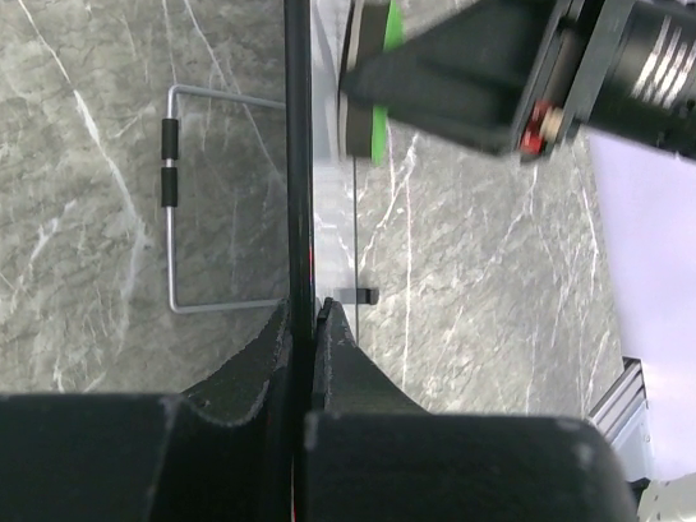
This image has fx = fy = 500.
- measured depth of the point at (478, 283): 55.1 cm
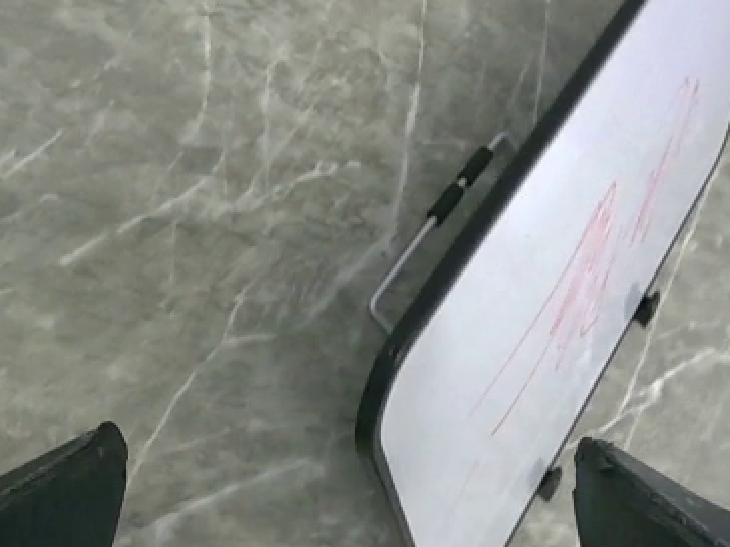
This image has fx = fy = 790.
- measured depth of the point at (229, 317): 39.0 cm
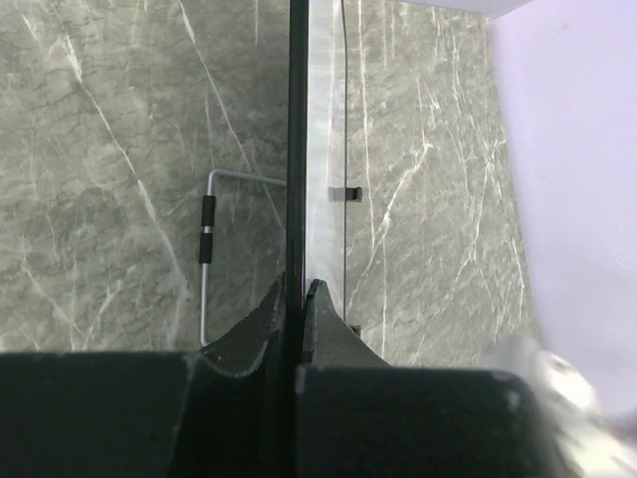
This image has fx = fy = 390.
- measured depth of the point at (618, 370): 72.8 cm
